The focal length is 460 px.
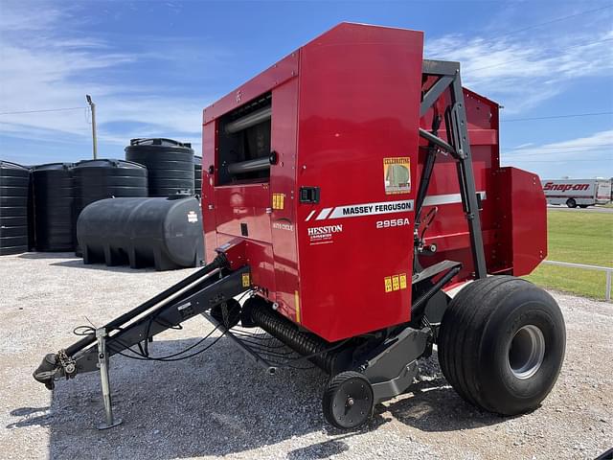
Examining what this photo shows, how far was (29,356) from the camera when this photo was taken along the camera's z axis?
5.16 metres

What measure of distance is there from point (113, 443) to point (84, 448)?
186mm

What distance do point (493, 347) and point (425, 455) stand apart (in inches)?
35.8

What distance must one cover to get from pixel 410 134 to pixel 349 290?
1174mm

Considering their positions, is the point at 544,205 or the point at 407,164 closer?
the point at 407,164

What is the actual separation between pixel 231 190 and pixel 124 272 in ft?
23.3

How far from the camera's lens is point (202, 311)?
3674 mm

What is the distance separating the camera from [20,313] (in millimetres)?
6961

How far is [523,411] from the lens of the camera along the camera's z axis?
3607 millimetres

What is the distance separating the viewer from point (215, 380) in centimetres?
439

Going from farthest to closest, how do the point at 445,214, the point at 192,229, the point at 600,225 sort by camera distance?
the point at 600,225 > the point at 192,229 > the point at 445,214

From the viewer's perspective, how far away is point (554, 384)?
3855 mm

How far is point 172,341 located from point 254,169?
2782 mm

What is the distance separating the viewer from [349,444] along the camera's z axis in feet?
10.5

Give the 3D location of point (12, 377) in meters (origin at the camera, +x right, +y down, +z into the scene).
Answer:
(-2.92, 1.46, 4.60)

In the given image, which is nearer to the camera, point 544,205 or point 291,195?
point 291,195

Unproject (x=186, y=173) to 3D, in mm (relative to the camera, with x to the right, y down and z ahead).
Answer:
(-4236, -1974, 16281)

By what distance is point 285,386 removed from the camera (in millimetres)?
4203

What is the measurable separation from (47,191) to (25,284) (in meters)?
6.19

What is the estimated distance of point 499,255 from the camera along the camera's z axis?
183 inches

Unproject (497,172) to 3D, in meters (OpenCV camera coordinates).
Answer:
(1.89, -0.57, 4.57)

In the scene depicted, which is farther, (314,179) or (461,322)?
(461,322)

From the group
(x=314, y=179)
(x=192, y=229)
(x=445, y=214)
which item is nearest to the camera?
(x=314, y=179)
